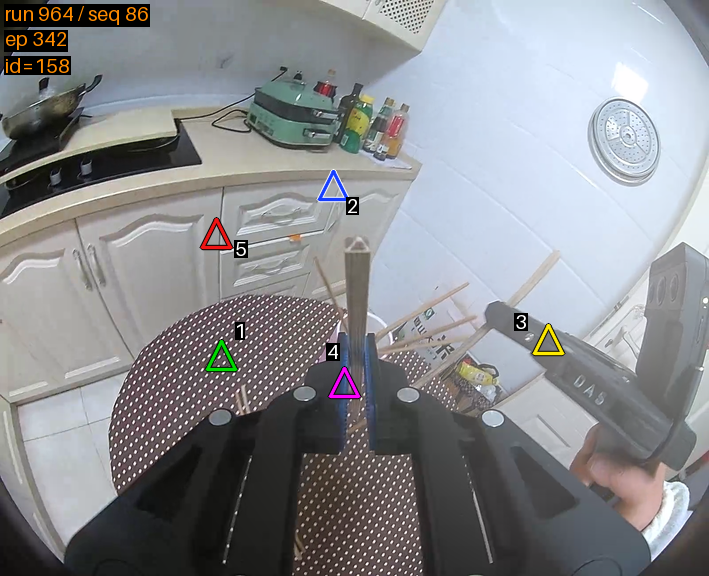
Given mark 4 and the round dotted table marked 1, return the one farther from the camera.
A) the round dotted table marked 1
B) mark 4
A)
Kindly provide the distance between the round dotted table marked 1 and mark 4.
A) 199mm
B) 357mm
B)
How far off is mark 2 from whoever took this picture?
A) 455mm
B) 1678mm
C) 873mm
C)
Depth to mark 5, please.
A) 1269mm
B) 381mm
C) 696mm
C)
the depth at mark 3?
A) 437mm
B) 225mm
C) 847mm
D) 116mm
D)
